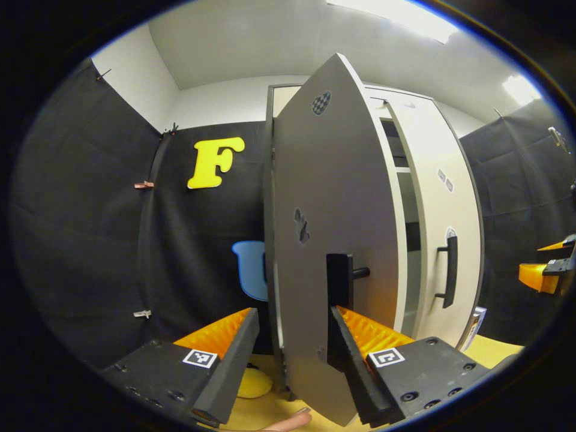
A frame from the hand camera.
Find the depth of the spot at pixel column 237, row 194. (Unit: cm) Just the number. 89.2
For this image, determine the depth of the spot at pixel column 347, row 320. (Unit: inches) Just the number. 3.8
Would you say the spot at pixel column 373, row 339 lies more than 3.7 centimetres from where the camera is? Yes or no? yes
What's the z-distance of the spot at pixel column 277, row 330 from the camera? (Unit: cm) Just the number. 33.2
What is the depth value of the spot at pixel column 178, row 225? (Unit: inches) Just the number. 32.3
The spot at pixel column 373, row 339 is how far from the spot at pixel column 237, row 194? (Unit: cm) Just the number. 88.9
